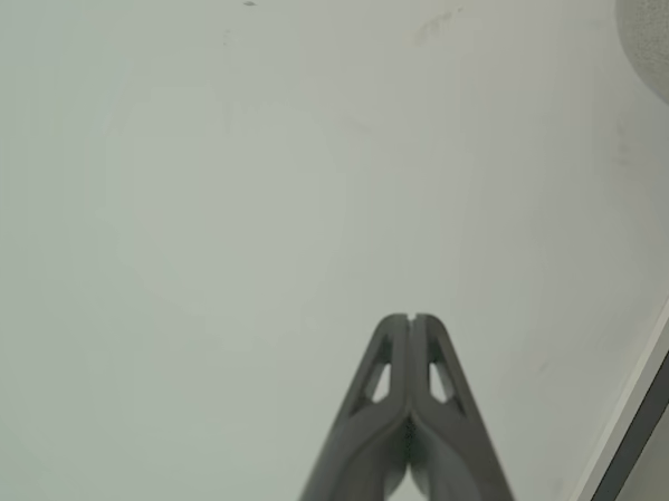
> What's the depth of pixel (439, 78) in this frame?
about 0.530 meters
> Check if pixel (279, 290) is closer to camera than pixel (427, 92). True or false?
false
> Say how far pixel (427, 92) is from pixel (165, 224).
about 0.300 meters
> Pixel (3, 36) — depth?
about 0.534 meters
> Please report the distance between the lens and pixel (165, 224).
about 0.600 meters
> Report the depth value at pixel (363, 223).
about 0.591 meters
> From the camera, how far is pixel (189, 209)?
about 0.592 meters
